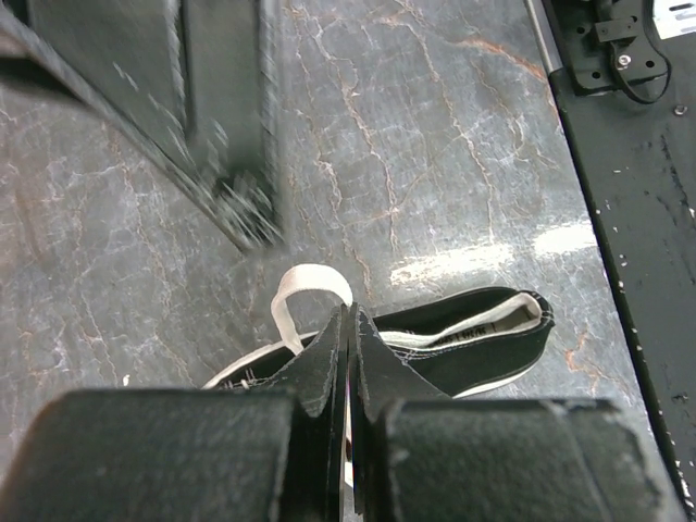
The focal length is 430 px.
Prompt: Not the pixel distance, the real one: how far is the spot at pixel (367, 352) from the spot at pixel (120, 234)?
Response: approx. 0.299 m

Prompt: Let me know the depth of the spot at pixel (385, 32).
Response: approx. 0.350 m

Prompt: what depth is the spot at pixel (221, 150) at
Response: approx. 0.112 m

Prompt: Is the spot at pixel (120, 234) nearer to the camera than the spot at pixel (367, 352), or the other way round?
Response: the spot at pixel (367, 352)

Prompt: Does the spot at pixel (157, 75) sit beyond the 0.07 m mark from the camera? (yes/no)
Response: yes

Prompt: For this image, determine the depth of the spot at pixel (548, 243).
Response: approx. 0.303 m

